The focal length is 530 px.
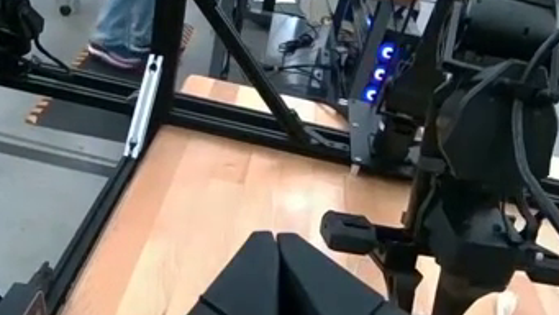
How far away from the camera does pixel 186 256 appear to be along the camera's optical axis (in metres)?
0.586

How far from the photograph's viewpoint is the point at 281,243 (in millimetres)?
99

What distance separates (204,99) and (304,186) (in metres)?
0.234

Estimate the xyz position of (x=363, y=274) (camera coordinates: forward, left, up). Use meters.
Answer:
(0.629, -0.095, -0.137)

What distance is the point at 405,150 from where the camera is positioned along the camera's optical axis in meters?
0.811

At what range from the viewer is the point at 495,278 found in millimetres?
381

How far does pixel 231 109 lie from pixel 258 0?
2.802 metres

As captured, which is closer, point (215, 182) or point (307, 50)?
point (215, 182)

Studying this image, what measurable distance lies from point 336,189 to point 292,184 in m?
0.065

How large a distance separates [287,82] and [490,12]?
238.3 centimetres

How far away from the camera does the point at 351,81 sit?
2.480 m

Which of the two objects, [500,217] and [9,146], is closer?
[500,217]

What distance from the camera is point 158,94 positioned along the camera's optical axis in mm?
760

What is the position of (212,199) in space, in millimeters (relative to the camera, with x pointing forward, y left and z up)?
(680, 88, -54)

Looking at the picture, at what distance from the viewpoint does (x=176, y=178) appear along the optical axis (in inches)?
27.67

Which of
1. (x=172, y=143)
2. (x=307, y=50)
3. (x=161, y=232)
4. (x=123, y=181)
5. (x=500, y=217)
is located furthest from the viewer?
(x=307, y=50)

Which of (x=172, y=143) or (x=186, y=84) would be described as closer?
(x=172, y=143)

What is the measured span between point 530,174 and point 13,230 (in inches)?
65.40

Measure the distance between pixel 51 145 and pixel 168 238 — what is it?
164.4 cm

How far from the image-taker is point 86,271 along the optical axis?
535 mm

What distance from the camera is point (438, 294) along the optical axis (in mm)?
428

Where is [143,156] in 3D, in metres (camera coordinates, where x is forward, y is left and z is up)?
(0.725, 0.190, 0.001)

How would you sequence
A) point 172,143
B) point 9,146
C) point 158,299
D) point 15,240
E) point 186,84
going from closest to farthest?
1. point 158,299
2. point 172,143
3. point 186,84
4. point 15,240
5. point 9,146
